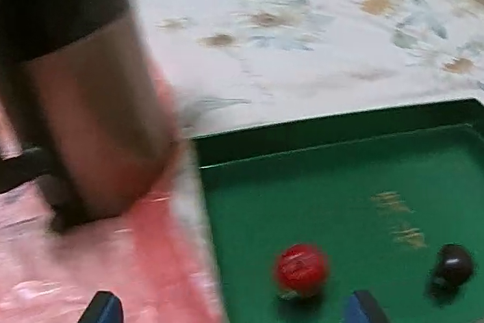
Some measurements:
Q1. Which of the kettle or the dark fruit seen at x=454, y=263 would a right-to-left scan of the image pass over second?
A1. the kettle

Q2. Sliding the kettle straight sideways in the image until it meets the dark fruit seen at x=454, y=263, which direction would it travel: right or left?
A2. right

Q3. When a scanner sweeps this picture from top to bottom, does it reach the dark fruit seen at x=454, y=263 earlier than the kettle?
A3. no

